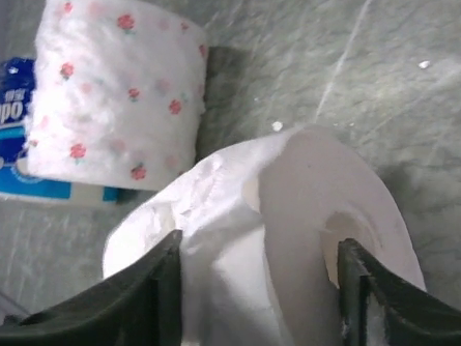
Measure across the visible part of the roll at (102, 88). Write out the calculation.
Actual span ≈ 10.2 cm
Endpoints: (37, 83), (202, 97)
Apparent span = √((202 − 37)² + (97 − 83)²) = 166 px
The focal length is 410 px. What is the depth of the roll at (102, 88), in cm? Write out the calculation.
Distance from the camera = focal length × actual span ÷ apparent span = 410 × 10.2 ÷ 166 = 25.2 cm
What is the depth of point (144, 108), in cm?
24.9
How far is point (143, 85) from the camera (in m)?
0.247
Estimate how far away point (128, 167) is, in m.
0.247
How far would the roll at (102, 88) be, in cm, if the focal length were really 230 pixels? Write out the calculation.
Distance from the camera = focal length × actual span ÷ apparent span = 230 × 10.2 ÷ 166 = 14.1 cm
